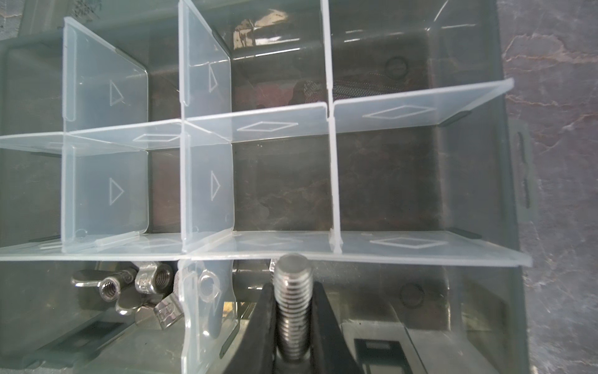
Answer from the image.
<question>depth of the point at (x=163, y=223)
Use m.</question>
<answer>0.166 metres</answer>
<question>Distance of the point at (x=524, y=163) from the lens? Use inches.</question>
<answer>5.1 inches</answer>
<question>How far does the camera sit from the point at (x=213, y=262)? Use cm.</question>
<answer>12.6 centimetres</answer>
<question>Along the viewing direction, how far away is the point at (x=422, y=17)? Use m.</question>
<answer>0.141 metres</answer>
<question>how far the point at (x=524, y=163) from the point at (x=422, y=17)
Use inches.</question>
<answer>4.3 inches</answer>
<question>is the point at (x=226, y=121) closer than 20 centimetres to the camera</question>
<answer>yes</answer>
